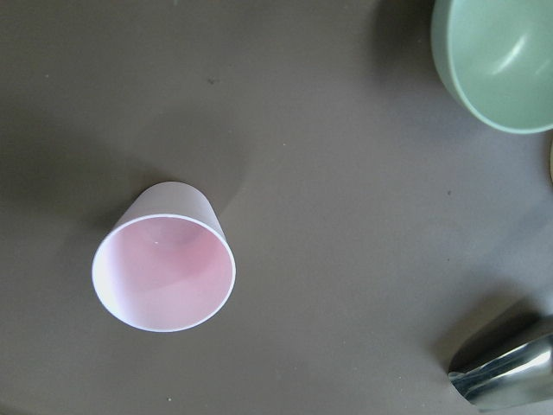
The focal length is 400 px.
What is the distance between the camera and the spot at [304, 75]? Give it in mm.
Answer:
274
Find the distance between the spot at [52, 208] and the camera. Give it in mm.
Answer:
279
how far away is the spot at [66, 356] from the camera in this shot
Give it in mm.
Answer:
327
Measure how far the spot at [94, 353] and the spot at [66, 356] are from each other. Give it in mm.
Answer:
22
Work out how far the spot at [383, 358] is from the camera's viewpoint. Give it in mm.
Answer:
392
